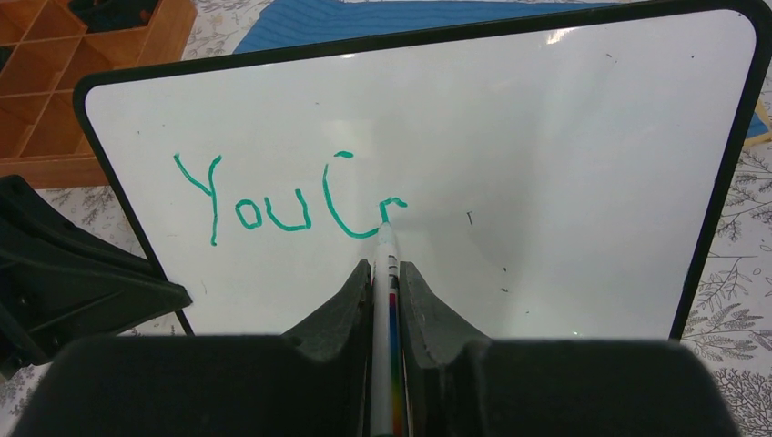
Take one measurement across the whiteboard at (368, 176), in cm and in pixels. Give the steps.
Actual size ≈ 29.4 cm
Edge pixels: (112, 179), (716, 174)
Apparent size = √((716 - 112)² + (179 - 174)²) = 604 px
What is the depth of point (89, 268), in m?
0.223
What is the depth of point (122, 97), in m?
0.186
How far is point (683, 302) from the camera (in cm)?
20.5
